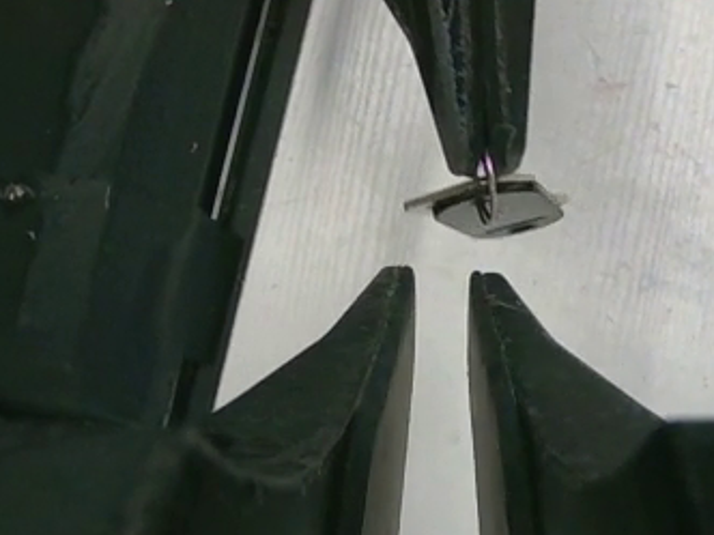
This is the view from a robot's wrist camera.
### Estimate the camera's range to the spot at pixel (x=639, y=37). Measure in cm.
Approximately 31.9 centimeters.

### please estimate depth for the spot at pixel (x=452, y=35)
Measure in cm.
13.1 centimeters or so.

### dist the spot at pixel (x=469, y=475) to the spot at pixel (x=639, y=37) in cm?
Around 18.2 centimeters.

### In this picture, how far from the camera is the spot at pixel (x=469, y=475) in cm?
The spot at pixel (x=469, y=475) sits about 32.2 centimeters away.

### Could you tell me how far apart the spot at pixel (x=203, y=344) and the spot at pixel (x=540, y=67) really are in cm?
Just about 17.4 centimeters.

